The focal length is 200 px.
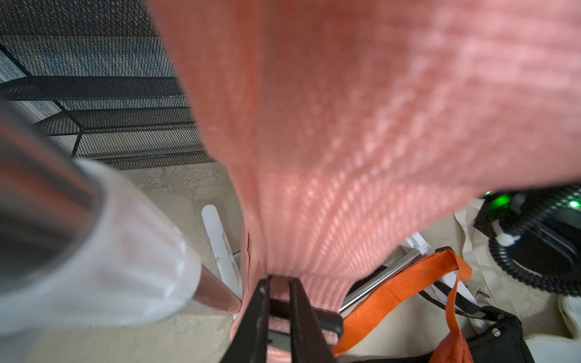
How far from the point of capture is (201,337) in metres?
0.349

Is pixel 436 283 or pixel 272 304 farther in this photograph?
pixel 436 283

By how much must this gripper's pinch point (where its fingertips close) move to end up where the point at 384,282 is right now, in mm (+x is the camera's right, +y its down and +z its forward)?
(207, 149, 312)

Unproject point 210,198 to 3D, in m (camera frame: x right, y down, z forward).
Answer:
(-0.168, 0.050, 0.484)

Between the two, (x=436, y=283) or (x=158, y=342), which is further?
(x=436, y=283)

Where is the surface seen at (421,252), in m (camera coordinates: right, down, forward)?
(0.298, 0.151, 0.429)

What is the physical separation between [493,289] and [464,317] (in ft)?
0.324

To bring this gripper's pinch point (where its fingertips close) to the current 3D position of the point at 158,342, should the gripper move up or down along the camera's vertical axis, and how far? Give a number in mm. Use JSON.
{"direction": "down", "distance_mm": 211}

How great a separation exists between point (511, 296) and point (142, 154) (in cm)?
86.5

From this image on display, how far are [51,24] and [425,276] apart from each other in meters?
0.718

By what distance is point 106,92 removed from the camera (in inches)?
14.97

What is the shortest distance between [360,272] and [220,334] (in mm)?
363

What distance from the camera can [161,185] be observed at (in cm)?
49.1

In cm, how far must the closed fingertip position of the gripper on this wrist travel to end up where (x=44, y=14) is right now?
44.7

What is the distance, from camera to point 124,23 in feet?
1.014

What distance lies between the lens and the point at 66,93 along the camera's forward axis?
0.361 meters

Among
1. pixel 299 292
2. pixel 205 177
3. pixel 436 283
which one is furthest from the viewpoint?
pixel 205 177

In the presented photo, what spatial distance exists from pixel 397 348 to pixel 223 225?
39.7cm

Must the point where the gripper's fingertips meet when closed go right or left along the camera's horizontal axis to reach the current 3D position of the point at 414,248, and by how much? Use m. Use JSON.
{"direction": "right", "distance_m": 0.290}

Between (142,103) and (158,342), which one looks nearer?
(158,342)

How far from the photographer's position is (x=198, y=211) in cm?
46.6

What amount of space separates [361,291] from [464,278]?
0.175 meters

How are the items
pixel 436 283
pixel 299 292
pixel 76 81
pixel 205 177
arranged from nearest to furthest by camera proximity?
pixel 299 292 → pixel 76 81 → pixel 436 283 → pixel 205 177

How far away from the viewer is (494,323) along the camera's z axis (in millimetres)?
368

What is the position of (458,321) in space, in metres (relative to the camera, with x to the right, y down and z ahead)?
(0.347, 0.265, 0.396)

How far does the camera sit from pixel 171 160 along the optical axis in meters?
0.509

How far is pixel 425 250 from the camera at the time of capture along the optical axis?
429 mm
